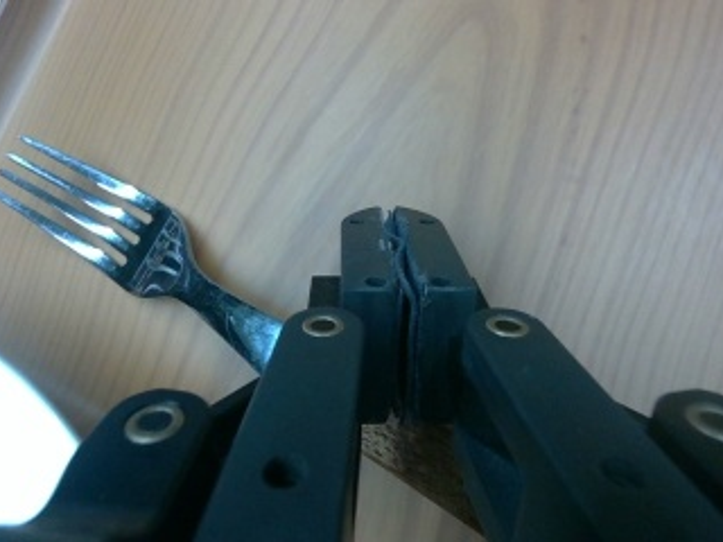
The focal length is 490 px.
**Give the depth of the metal fork at pixel (141, 240) relative to the camera. Measure in meters.**
0.129

**Need the camera-distance difference: point (188, 80) minus point (407, 385). Measure in meters.**
0.051

**How far into the scene is point (371, 100), counting from the camera (meters)?**
0.123

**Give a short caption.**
Gripper above a fork on a wood-grain surface

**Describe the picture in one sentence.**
A black gripper with closed jaws is held over a light wood-grain surface, with a metal fork lying to the left and a bright white object at the left edge.

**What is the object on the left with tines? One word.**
Fork

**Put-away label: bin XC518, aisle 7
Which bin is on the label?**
The label says bin XC518.

